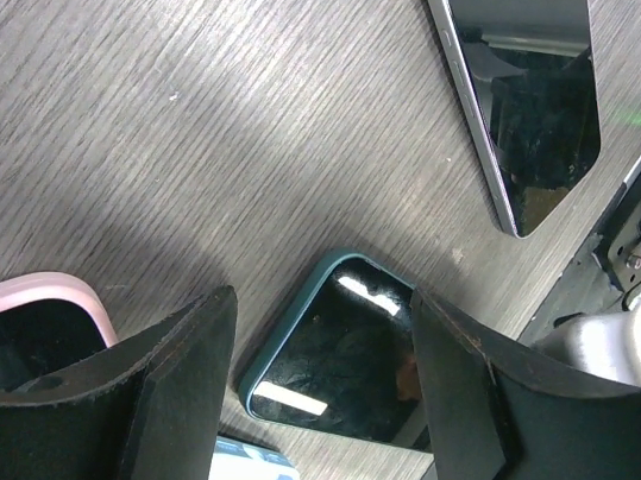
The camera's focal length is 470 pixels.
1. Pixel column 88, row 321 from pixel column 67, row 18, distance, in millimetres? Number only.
73
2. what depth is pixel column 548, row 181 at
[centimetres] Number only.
21.7
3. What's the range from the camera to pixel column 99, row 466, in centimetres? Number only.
6.3
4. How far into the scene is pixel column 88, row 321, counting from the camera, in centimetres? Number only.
12.2
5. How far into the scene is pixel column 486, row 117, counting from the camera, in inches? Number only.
7.0
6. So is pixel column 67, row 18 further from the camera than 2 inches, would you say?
Yes.
